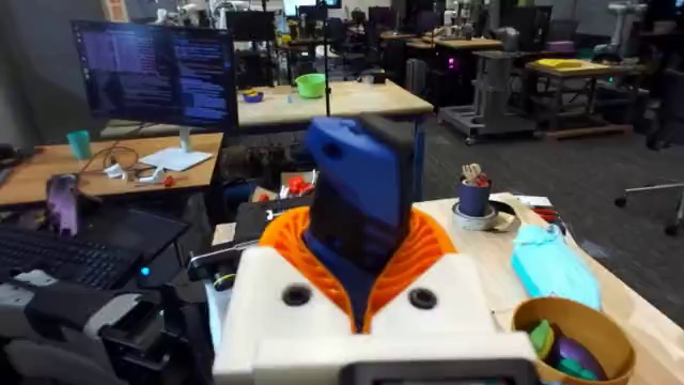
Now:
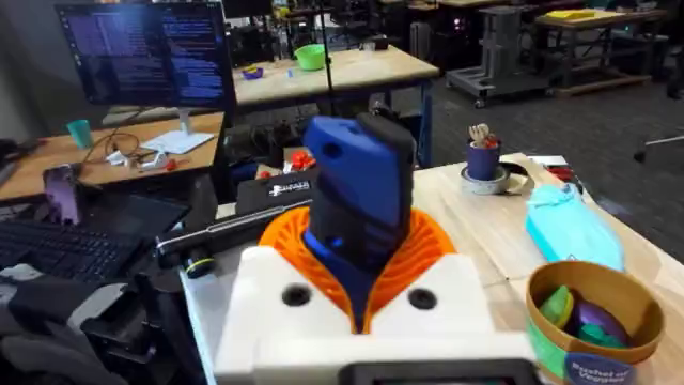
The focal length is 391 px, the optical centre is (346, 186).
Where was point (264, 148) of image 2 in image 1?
[258, 169]
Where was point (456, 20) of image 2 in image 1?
[451, 60]
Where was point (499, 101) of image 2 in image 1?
[489, 139]
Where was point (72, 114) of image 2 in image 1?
[68, 124]
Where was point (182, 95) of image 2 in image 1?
[186, 114]
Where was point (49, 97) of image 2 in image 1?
[47, 105]
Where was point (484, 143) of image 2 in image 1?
[476, 182]
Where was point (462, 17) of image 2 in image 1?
[456, 57]
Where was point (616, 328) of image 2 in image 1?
[591, 363]
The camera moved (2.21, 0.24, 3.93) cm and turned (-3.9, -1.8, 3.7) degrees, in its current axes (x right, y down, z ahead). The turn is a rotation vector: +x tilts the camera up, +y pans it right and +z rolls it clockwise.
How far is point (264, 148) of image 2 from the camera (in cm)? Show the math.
Match in image 1: (258, 169)
Lens distortion: small
Corrected for the turn = (258, 169) rotated by (3.9, 1.8, -3.7) degrees = (269, 148)
Shift in x = 269 - 264 = 5 px, too small to triangulate
Depth ~ 283.5 cm
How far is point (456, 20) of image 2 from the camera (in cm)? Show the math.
Match in image 1: (451, 60)
Lens distortion: small
Corrected for the turn = (451, 60) rotated by (3.9, 1.8, -3.7) degrees = (458, 21)
Shift in x = 458 - 456 = 2 px, too small to triangulate
Depth ~ 433.6 cm
